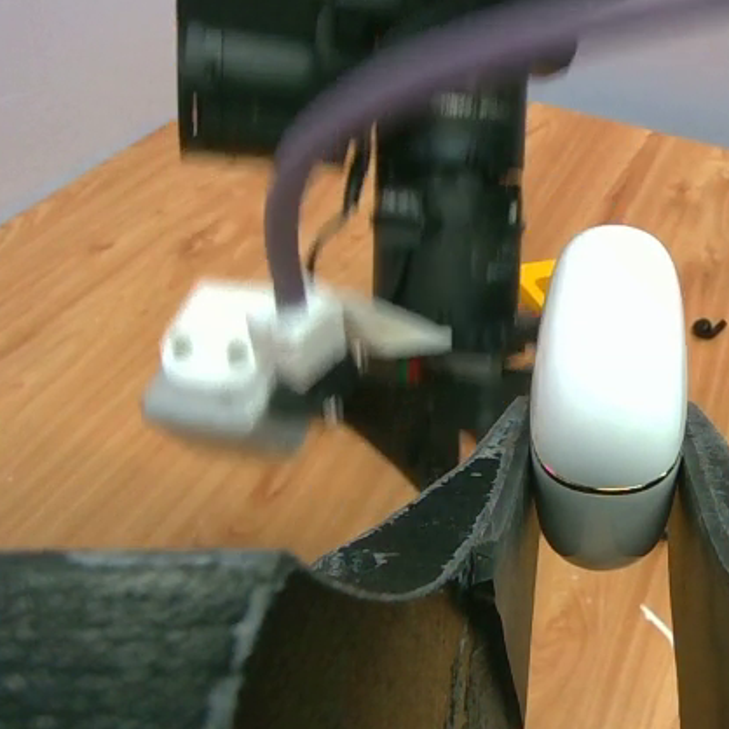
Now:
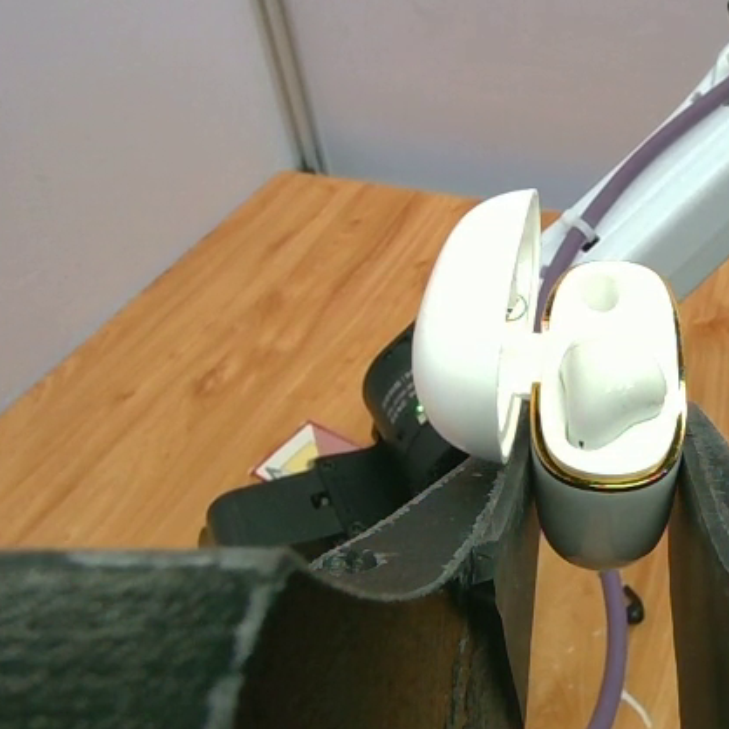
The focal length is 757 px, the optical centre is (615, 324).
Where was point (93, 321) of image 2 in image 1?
[73, 168]
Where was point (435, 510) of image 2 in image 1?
on the gripper
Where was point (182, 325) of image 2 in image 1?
[173, 182]
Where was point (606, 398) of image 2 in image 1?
moved
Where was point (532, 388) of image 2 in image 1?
moved
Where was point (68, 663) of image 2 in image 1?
on the gripper
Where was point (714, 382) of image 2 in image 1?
out of view
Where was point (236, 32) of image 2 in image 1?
out of view
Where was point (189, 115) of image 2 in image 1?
out of view
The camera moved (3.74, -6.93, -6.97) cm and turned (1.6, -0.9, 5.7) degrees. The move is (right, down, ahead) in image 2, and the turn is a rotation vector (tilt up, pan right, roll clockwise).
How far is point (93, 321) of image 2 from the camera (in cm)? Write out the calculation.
Match in image 1: (73, 168)
Lens distortion: too large to triangulate
Depth ≈ 74.0 cm
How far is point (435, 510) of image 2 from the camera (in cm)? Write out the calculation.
Match in image 1: it moves with the camera, so can't triangulate
Depth ≈ 9.1 cm
